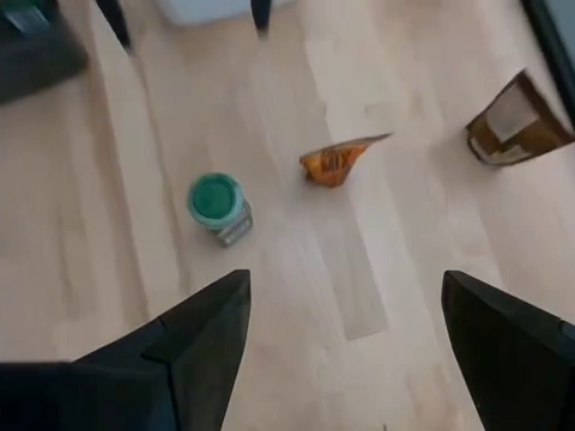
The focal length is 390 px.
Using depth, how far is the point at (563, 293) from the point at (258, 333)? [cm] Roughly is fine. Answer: Approx. 34 cm.
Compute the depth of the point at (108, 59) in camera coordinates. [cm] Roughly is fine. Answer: Approx. 45 cm.
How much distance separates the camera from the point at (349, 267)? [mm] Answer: Approx. 416 mm.
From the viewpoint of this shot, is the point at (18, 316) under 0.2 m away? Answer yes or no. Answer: No.
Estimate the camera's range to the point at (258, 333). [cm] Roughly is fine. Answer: Approx. 40 cm.
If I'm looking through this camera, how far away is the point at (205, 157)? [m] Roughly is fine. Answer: Approx. 0.43 m.
